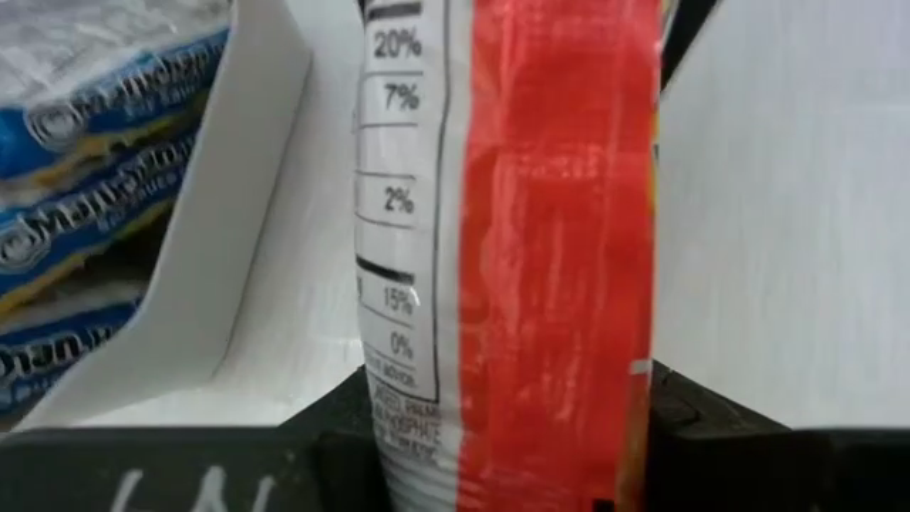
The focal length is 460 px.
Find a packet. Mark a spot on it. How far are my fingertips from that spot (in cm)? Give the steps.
Where the fingertips would meet: at (501, 341), depth ≈ 11.0 cm
Packet: at (506, 113), depth ≈ 4.6 cm
Ahead = object depth − fingertip depth = 4.6 − 11.0 = -6.4 cm
Right of the fingertips ≈ -0.5 cm
Down from the fingertips ≈ -3.4 cm
Total distance = √(ahead² + right² + down²) = √((-6.4)² + (-0.5)² + (-3.4)²) = 7.3 cm
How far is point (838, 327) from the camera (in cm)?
16.7
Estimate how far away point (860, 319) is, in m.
0.167
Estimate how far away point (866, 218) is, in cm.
17.2
